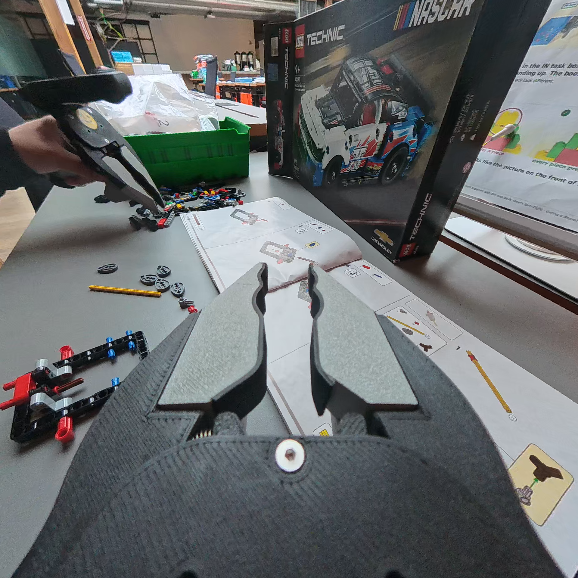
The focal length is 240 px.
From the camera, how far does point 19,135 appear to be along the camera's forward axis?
31.3 centimetres

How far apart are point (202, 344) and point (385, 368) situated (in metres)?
0.06

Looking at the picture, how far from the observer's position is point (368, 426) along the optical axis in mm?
65

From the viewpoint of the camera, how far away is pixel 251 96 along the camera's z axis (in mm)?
4090

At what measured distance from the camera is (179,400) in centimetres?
6.4

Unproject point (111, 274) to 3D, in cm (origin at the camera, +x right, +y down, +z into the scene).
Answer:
(-22.6, -1.9, 30.9)

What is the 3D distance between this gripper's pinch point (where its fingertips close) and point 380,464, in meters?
0.12

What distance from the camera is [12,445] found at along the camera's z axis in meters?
0.17

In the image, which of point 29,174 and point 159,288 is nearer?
point 159,288

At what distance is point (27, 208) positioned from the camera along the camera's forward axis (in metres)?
2.20

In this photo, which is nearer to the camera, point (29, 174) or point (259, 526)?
point (259, 526)

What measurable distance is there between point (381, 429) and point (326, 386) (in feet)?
0.06

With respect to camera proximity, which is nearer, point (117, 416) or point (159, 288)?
point (117, 416)

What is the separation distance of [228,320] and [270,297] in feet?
0.59

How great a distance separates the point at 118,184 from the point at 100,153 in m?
0.04

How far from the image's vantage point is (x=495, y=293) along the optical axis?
11.15 inches

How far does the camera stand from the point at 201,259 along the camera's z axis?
33.0 centimetres

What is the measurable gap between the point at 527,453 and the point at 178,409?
0.732ft

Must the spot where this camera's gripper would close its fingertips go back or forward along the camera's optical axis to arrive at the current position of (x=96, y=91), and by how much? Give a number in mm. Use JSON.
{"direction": "forward", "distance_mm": 144}

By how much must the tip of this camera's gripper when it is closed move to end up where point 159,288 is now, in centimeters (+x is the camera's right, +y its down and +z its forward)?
(-15.1, 1.3, 12.9)

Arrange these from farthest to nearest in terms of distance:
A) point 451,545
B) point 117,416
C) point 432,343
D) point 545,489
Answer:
1. point 432,343
2. point 545,489
3. point 117,416
4. point 451,545

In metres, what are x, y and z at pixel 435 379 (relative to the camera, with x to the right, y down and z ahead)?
(0.042, 0.026, 0.070)

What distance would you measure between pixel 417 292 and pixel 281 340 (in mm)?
174

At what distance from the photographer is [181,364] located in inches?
2.90

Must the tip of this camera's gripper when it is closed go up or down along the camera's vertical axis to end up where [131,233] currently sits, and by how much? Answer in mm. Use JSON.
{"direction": "up", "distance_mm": 75}

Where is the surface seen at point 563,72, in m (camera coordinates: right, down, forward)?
(0.291, -0.229, 0.257)

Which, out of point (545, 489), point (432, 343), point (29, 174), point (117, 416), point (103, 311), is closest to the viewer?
point (117, 416)
